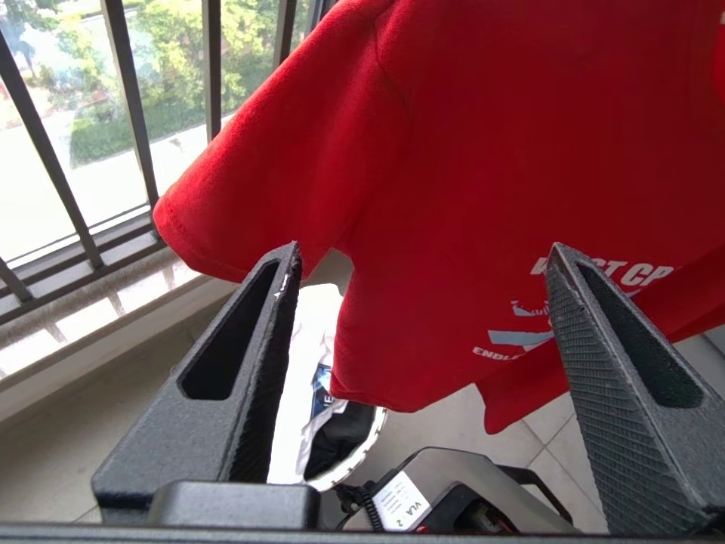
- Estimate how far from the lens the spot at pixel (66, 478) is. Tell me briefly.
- About 108.9 centimetres from the camera.
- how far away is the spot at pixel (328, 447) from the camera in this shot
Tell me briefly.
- Estimated at 95.8 centimetres.
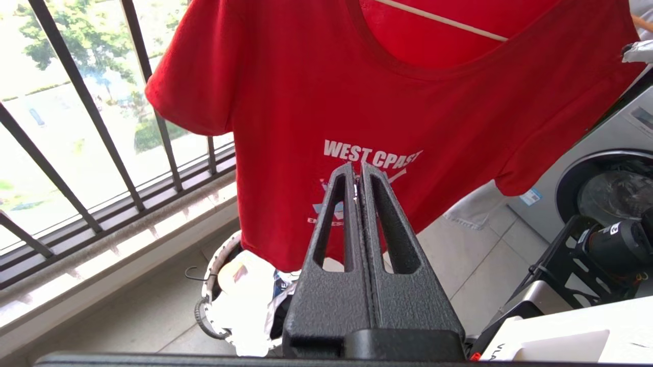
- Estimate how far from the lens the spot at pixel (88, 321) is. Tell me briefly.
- About 115.0 centimetres from the camera.
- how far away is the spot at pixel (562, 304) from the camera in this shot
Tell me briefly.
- Estimated at 54.2 centimetres.
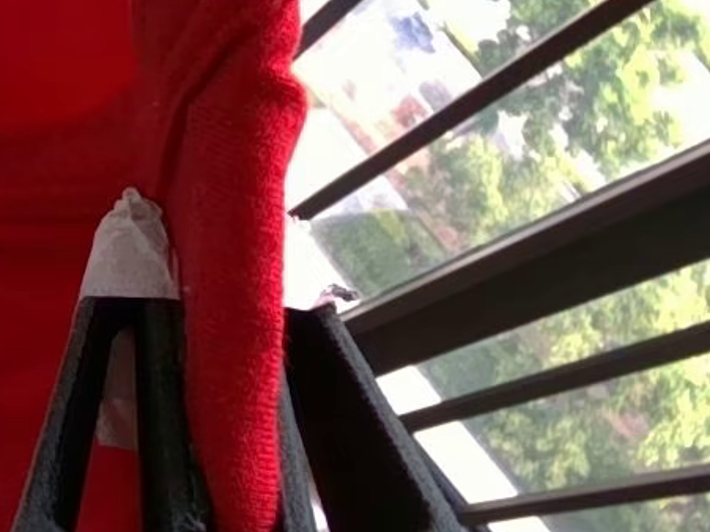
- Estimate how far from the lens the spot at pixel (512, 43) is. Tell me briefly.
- About 85.2 centimetres from the camera.
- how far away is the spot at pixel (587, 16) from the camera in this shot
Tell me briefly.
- Estimated at 78.6 centimetres.
